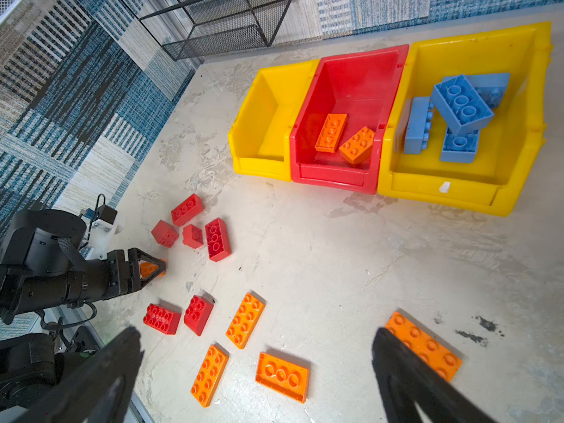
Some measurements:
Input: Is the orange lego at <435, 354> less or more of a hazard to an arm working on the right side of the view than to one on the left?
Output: more
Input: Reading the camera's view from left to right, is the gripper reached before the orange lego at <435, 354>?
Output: yes
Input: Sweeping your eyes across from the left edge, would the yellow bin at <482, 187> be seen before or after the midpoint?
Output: after
